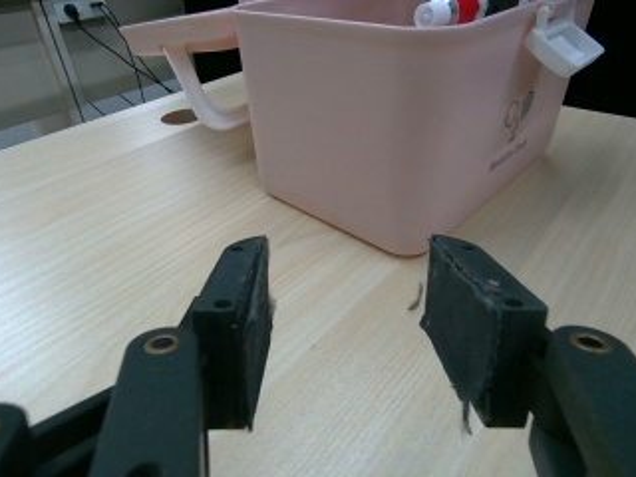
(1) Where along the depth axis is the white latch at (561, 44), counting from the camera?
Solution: ~22.9cm.
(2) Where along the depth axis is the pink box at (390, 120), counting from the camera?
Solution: ~21.0cm.
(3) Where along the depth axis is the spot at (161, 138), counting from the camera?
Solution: ~42.8cm.
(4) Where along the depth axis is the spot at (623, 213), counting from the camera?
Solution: ~29.1cm.
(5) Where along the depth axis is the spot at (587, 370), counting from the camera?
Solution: ~6.0cm.
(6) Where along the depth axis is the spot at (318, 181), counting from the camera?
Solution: ~27.2cm.
